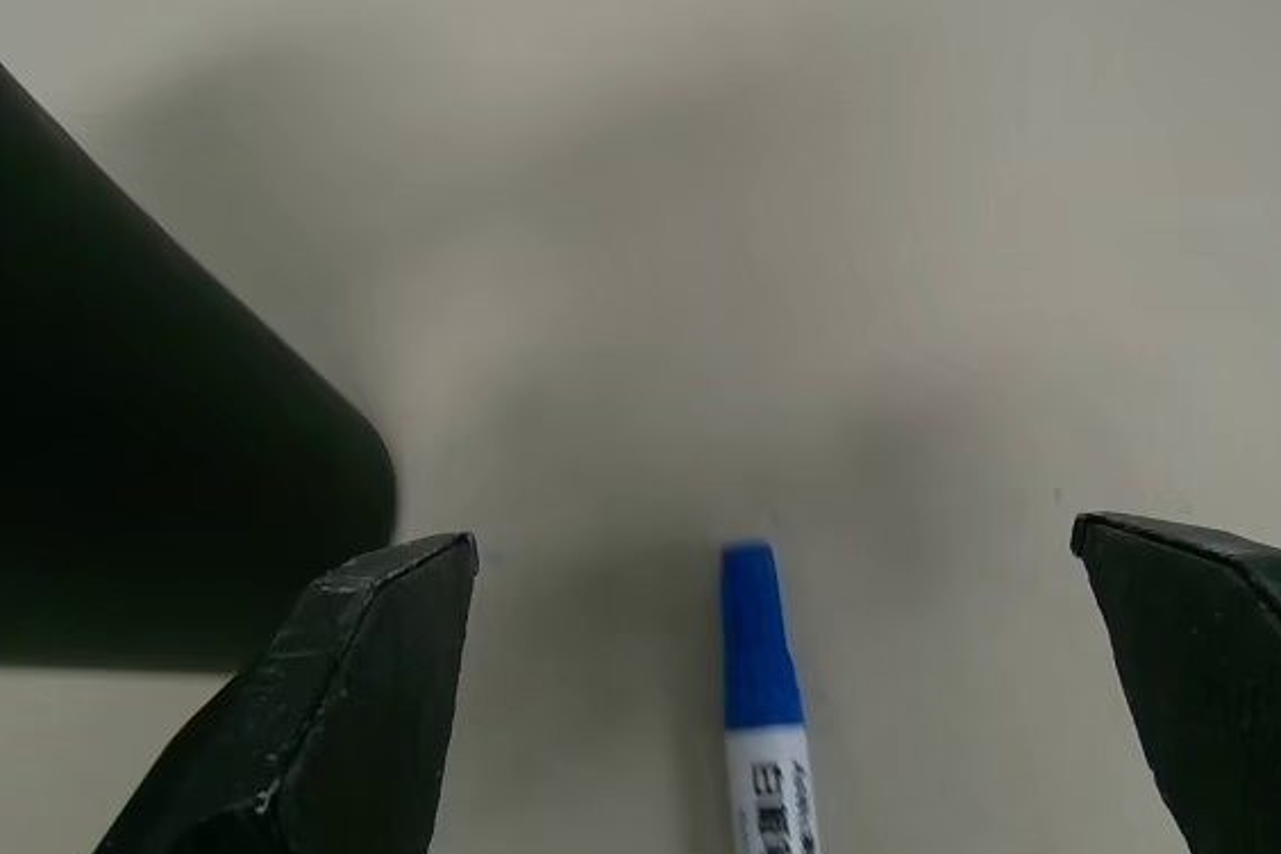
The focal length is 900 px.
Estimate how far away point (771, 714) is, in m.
0.150
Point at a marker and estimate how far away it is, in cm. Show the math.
Pixel: (771, 786)
Edges: (727, 758), (808, 748)
Span in pixels = sqrt((808 - 727)**2 + (758 - 748)**2) = 82 px
Actual span ~ 1.4 cm
Distance = focal length * actual span / span in pixels = 900 * 1.4 / 82 = 15.4 cm
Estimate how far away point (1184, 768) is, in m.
0.082
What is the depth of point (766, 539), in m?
0.183
